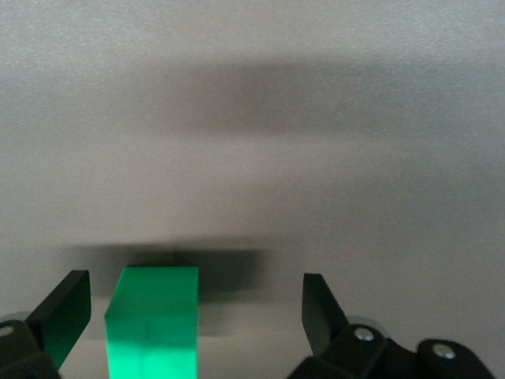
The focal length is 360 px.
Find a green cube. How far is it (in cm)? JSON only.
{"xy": [152, 318], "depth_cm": 13.6}
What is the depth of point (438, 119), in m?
0.154
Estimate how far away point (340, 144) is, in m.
0.158
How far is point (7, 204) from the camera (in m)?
0.165
